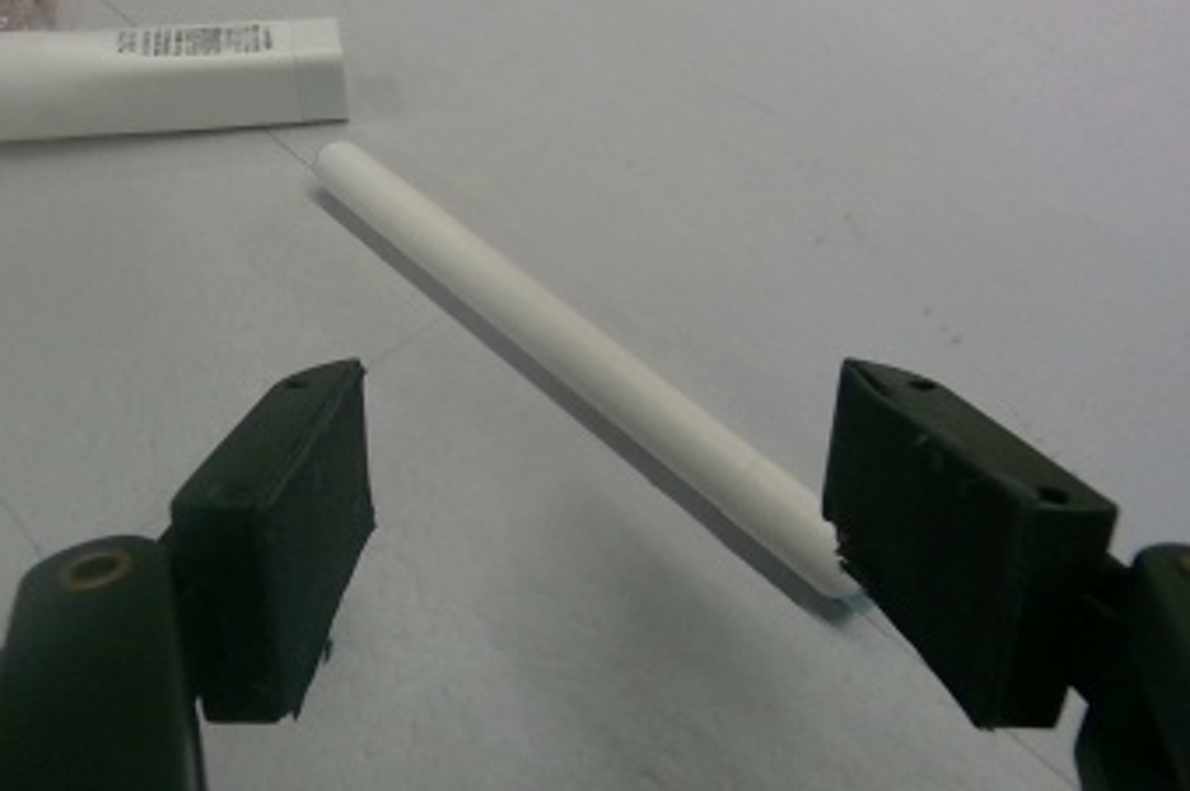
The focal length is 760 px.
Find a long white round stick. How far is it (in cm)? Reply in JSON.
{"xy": [694, 446], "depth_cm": 13.8}
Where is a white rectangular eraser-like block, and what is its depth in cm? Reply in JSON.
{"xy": [50, 82], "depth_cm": 17.2}
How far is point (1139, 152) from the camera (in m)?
0.215
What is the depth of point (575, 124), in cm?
20.5
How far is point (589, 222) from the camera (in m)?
0.183
